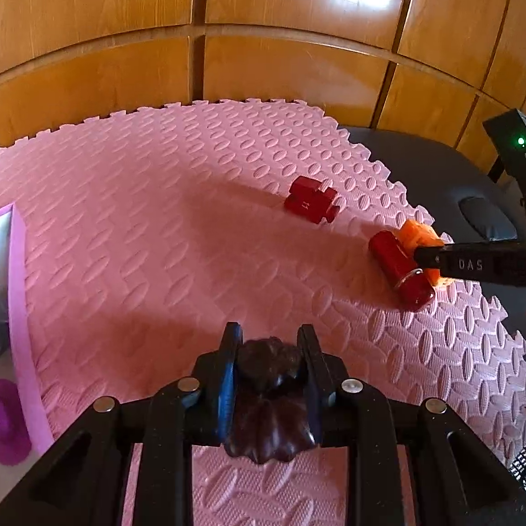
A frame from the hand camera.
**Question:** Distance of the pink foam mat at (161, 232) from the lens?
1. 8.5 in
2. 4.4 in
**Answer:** 1. 8.5 in

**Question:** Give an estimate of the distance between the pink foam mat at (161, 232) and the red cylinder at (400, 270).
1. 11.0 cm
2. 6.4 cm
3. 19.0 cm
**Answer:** 3. 19.0 cm

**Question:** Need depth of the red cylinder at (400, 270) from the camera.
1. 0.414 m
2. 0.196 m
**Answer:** 2. 0.196 m

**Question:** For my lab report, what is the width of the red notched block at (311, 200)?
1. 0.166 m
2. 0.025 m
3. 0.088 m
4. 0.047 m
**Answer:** 4. 0.047 m

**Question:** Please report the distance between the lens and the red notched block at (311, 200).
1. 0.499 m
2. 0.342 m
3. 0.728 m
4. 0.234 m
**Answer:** 4. 0.234 m

